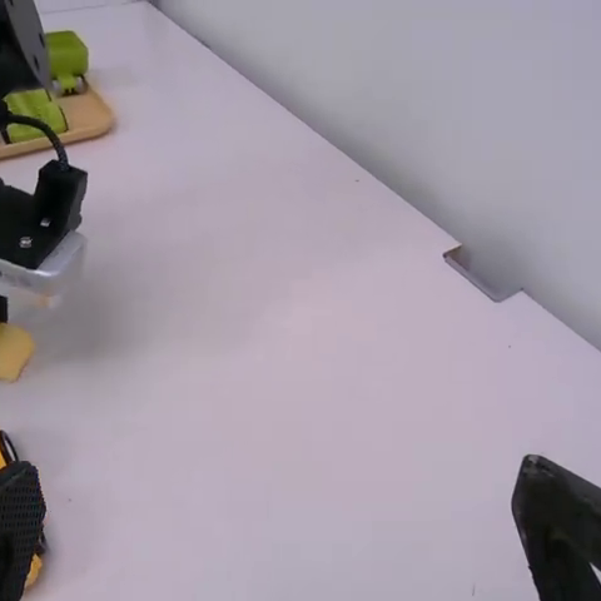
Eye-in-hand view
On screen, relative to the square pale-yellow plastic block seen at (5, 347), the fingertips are lower.
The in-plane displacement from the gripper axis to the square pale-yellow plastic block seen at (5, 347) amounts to 17 centimeters left and 9 centimeters down.
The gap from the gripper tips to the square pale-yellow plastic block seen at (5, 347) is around 28 centimeters.
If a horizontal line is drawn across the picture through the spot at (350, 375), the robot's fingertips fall below it.
